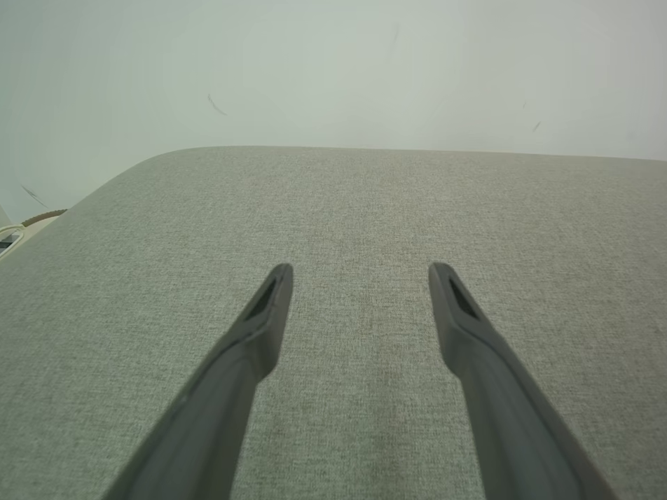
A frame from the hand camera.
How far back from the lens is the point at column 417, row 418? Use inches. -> 6.4in
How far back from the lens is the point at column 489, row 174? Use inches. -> 13.5in
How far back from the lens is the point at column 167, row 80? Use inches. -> 22.2in
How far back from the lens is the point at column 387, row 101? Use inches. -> 21.8in
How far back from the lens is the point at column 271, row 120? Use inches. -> 23.1in
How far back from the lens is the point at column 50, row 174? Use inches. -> 27.0in
